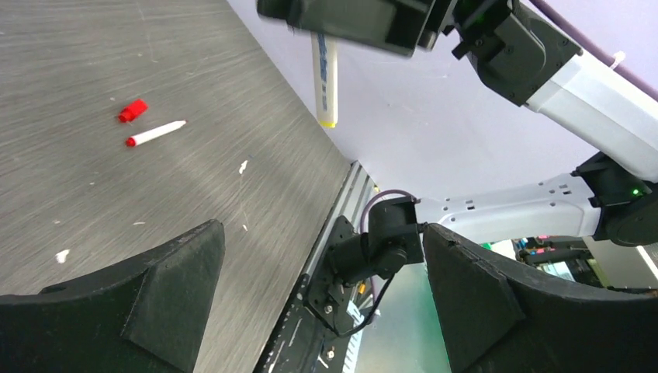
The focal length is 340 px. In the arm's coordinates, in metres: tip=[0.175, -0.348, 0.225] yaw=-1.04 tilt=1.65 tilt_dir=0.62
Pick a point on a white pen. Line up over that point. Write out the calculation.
White pen: pixel (136, 140)
Spot straight below the gripper: (116, 352)
Error right in the image ~ -0.071 m (measured parallel to the ground, though from here the point appears right of the landing spot)
Error up in the image ~ 0.177 m
Image right, in the arm's axes = (cos(yaw), sin(yaw)) = (cos(-1.04), sin(-1.04)) = (0.506, -0.862)
Image up, in the arm's axes = (-sin(yaw), cos(yaw)) = (0.862, 0.506)
Move = error right * image right + error up * image up = -0.071 * (0.506, -0.862) + 0.177 * (0.862, 0.506) = (0.117, 0.151) m
Target = tip + move = (0.175, -0.348) + (0.117, 0.151) = (0.292, -0.197) m
Distance to move = sqrt(0.117**2 + 0.151**2) = 0.191 m
Lined up to begin with (within 0.02 m)? 0.191 >= 0.02, so no
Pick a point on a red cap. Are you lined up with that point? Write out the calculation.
Red cap: pixel (136, 109)
Spot straight below the gripper: (116, 352)
Error right in the image ~ -0.088 m (measured parallel to the ground, though from here the point appears right of the landing spot)
Error up in the image ~ 0.210 m
Image right, in the arm's axes = (cos(yaw), sin(yaw)) = (cos(-1.04), sin(-1.04)) = (0.506, -0.862)
Image up, in the arm's axes = (-sin(yaw), cos(yaw)) = (0.862, 0.506)
Move = error right * image right + error up * image up = -0.088 * (0.506, -0.862) + 0.210 * (0.862, 0.506) = (0.136, 0.182) m
Target = tip + move = (0.175, -0.348) + (0.136, 0.182) = (0.311, -0.166) m
Distance to move = sqrt(0.136**2 + 0.182**2) = 0.227 m
Lined up (within 0.02 m)? 0.227 >= 0.02, so no
